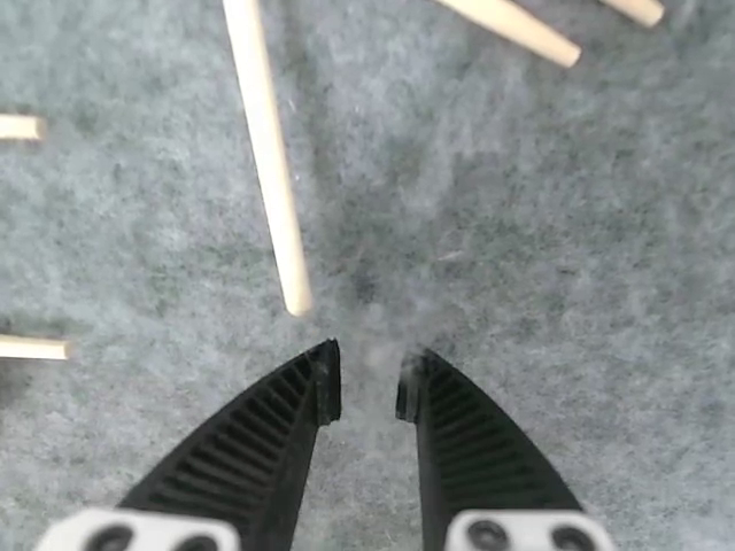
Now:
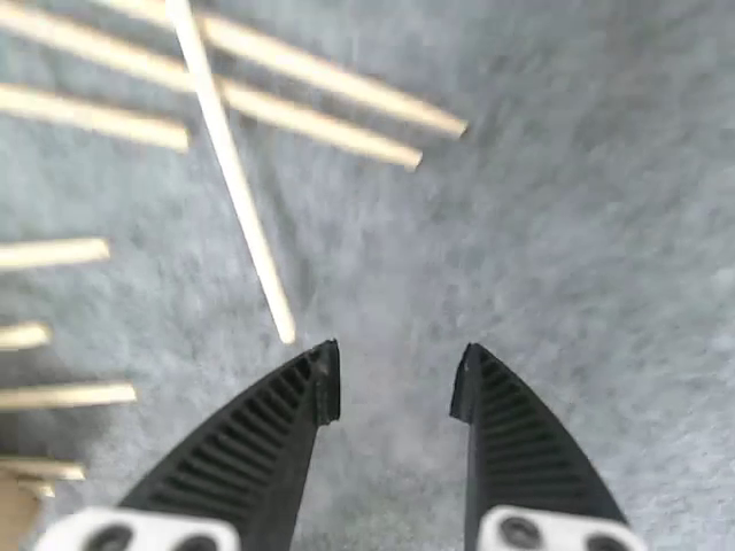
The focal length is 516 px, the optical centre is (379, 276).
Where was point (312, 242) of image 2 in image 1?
[368, 170]
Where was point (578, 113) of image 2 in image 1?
out of view
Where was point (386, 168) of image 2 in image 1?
[513, 66]
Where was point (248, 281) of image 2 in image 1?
[257, 213]
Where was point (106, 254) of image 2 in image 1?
[36, 138]
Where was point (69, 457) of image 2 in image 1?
out of view
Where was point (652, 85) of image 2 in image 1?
out of view
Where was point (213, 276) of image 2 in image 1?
[203, 197]
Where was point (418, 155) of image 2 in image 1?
[575, 51]
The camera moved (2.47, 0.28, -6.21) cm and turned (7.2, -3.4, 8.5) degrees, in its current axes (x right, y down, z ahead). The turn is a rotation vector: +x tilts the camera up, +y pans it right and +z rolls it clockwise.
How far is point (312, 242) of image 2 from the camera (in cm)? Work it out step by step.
Same point in image 1: (368, 170)
Lens distortion: small
Without the rotation = (368, 170) rotated by (-7.2, 3.4, -8.5) degrees = (388, 237)
Disparity in x = 388 - 312 = 76 px
Pixels from centre = 388 - 379 = 9 px
Depth = (focal length * move right - pixels from centre * move ahead) / disparity = (516 * 2.47 - 9 * (-6.21)) / 76 = (1274.52 - (-55.89)) / 76 = 1330.41 / 76 = 17.5 cm
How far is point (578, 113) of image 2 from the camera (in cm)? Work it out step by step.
Same point in image 1: out of view, so can't triangulate
Estimated depth ≈ 16.0 cm
